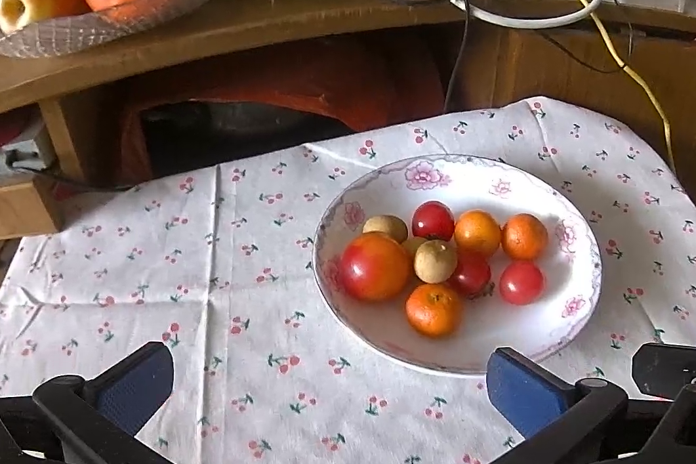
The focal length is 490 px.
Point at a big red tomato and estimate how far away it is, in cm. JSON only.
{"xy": [372, 267], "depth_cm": 27.5}
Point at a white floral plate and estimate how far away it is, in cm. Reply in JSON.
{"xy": [544, 327], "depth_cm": 27.1}
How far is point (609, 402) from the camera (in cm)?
8.4
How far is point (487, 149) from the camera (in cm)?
39.7
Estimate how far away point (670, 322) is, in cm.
27.1
